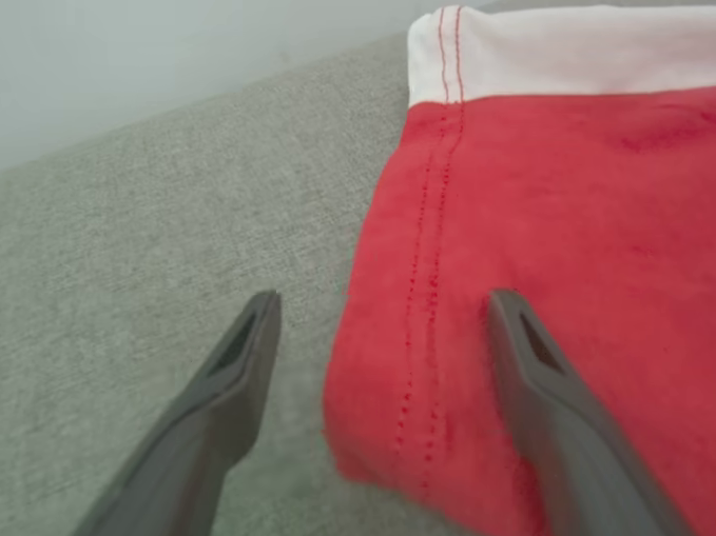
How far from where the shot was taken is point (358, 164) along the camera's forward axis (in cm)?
16.5

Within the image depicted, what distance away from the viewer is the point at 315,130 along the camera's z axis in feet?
0.599

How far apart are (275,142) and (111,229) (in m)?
0.061

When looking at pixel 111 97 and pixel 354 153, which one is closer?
pixel 354 153

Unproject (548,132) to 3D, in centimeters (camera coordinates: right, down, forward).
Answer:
(6.0, -4.3, 15.8)

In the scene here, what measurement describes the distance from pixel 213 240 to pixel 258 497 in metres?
0.076

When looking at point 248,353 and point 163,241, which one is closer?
point 248,353

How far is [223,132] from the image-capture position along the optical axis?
0.623 feet

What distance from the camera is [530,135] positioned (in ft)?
0.521

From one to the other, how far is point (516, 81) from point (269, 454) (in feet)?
0.465

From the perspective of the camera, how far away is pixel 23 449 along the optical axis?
11.3cm

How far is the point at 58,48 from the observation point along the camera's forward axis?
322 mm

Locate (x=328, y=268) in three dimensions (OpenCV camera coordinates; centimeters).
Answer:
(-0.7, 0.0, 13.6)

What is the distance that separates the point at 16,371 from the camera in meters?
0.127

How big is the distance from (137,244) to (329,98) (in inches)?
3.59

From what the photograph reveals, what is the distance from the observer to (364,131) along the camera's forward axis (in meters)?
0.178

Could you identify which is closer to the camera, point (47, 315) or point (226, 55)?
point (47, 315)
